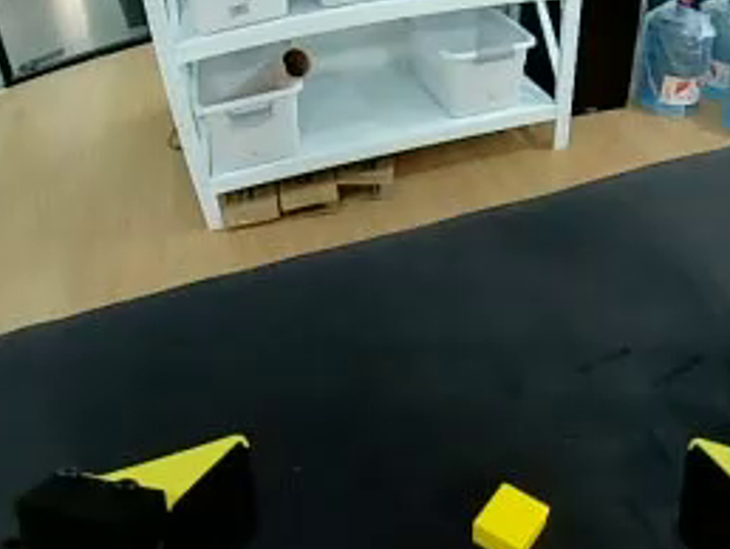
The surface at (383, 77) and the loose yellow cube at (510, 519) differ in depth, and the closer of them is the loose yellow cube at (510, 519).
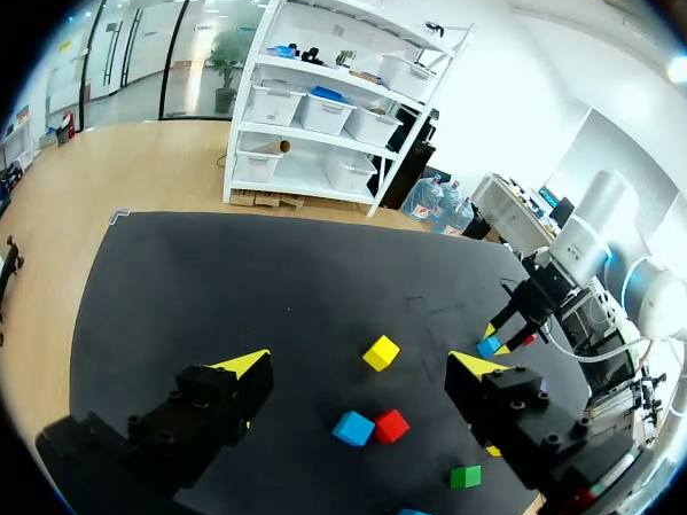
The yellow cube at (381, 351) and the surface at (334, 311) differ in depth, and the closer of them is the yellow cube at (381, 351).
